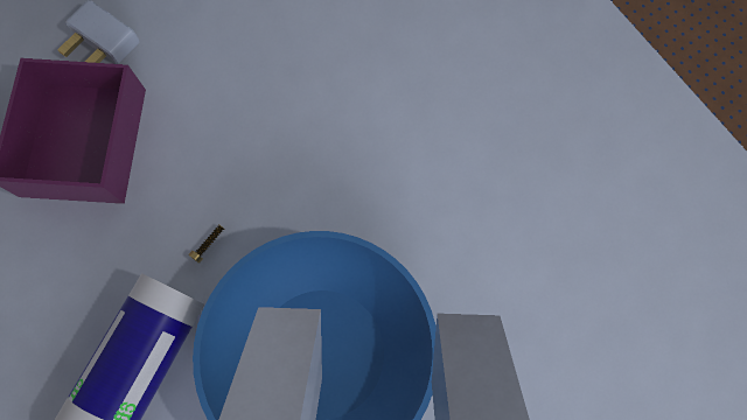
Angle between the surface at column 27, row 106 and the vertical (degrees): 0
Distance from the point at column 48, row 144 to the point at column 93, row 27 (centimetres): 8.9
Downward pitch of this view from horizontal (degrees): 73
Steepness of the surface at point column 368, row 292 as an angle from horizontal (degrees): 45
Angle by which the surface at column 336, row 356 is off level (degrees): 0
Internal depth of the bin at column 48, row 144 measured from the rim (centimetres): 3.2
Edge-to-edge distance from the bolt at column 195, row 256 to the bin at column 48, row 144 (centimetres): 6.0
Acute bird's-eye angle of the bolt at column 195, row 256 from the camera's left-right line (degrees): 53
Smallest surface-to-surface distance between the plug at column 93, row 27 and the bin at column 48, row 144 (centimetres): 0.6
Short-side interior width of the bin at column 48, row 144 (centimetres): 6.7
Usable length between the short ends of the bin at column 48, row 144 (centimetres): 8.2
